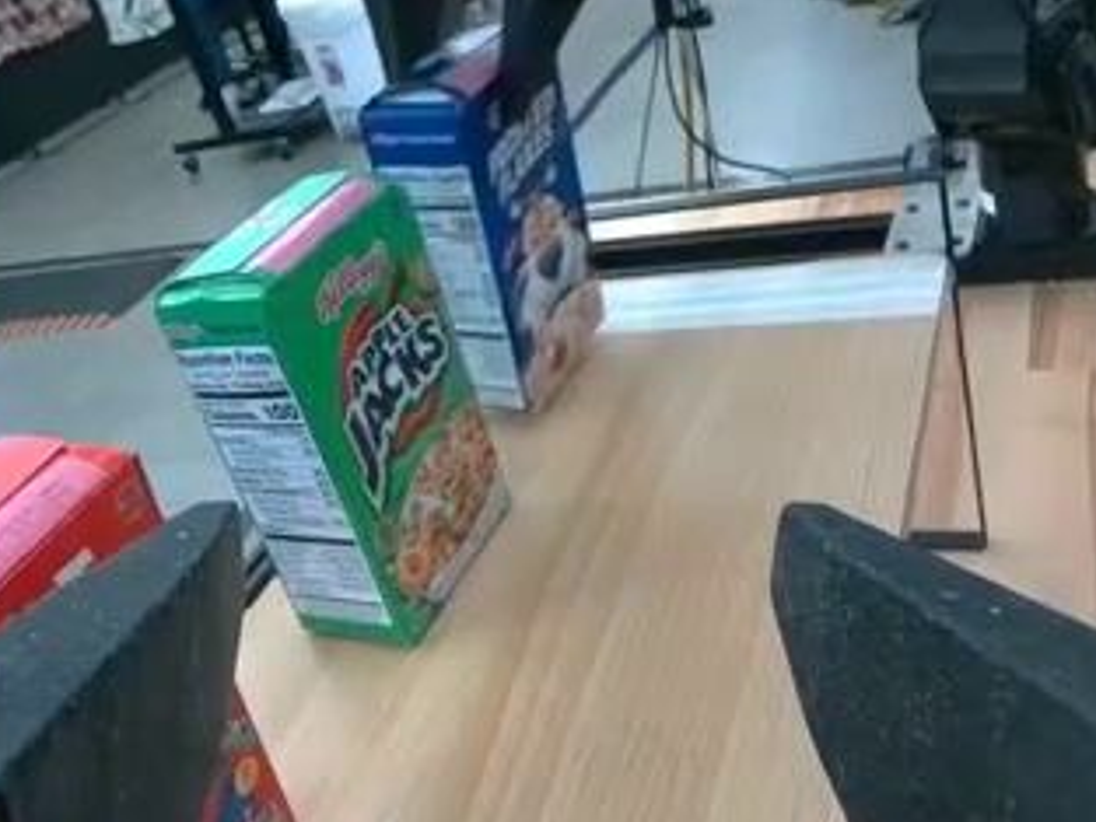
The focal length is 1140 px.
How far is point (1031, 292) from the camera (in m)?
0.645
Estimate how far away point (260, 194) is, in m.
4.109
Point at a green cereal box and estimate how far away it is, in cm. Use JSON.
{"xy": [302, 313], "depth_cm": 29.5}
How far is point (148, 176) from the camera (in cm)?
474.5
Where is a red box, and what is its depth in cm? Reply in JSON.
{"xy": [43, 505], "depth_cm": 21.5}
